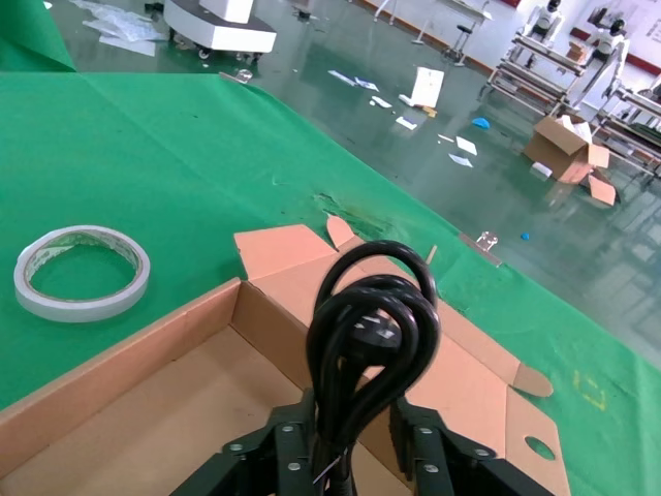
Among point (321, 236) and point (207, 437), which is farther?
point (321, 236)

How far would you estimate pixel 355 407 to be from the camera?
12.9cm

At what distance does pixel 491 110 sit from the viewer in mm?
4966

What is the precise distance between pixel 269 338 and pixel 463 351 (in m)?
0.213

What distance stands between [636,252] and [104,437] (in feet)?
13.391

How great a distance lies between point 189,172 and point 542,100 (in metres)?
6.478

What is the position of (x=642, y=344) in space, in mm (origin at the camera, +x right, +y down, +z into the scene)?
(1761, 533, 2270)

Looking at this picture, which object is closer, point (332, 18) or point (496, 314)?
point (496, 314)

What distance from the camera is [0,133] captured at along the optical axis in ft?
1.329

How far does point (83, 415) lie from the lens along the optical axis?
0.235 metres

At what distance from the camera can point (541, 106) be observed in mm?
5754

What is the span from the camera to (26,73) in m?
0.500

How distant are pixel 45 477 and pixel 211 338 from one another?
0.130 m

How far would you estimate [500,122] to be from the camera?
470.1cm

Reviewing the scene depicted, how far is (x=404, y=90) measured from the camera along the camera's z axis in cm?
416.7

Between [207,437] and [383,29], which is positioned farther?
[383,29]

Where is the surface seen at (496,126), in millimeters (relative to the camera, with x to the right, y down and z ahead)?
(1814, -1376, 4466)

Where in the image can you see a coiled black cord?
(363, 330)
